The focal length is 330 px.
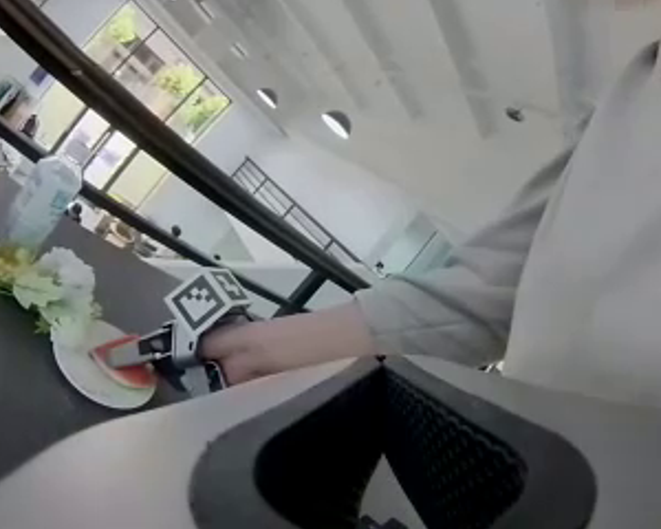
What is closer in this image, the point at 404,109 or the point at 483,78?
the point at 483,78

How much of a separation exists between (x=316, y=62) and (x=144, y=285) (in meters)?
6.167

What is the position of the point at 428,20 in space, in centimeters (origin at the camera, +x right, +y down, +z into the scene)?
(110.9, -288.0, 315.3)

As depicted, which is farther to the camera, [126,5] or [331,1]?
[126,5]

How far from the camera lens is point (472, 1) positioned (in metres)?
2.484

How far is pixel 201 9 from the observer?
16.708 feet

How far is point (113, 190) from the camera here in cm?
747.3

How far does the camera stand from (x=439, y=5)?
9.059 feet

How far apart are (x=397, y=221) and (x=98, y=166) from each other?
696.2 centimetres

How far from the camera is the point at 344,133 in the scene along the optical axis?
476.3 cm

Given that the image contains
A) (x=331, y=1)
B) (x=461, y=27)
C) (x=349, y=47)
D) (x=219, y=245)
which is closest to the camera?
(x=461, y=27)

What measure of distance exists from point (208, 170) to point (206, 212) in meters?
8.161

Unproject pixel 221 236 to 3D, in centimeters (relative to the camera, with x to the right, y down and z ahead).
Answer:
(-285.4, -66.4, 869.0)

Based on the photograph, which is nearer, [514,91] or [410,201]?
[514,91]

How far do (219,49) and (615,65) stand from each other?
6829 millimetres

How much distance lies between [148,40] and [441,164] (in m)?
6.706

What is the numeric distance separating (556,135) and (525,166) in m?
1.047

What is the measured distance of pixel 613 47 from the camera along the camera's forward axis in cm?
171.9

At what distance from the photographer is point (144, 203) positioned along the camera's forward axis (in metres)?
7.793

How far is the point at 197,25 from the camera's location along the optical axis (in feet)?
17.642

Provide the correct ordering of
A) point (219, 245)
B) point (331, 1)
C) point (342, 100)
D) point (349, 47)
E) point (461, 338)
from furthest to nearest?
1. point (219, 245)
2. point (342, 100)
3. point (349, 47)
4. point (331, 1)
5. point (461, 338)

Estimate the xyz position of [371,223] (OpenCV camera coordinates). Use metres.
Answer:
(0.689, -0.688, 5.634)

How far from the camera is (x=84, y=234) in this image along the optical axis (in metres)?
0.635
